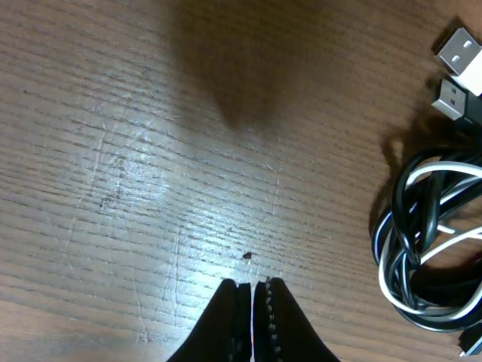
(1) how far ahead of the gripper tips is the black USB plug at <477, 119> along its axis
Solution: 5.2 cm
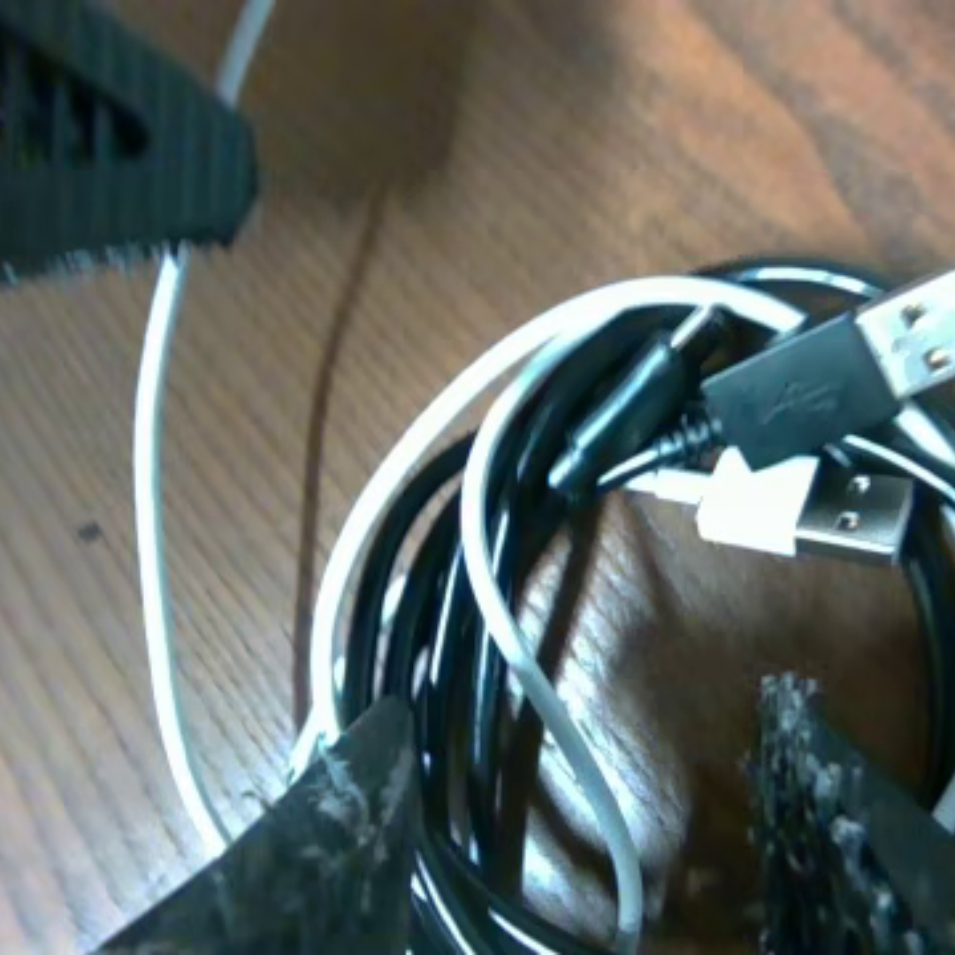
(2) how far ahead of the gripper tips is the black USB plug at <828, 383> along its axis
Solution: 2.7 cm
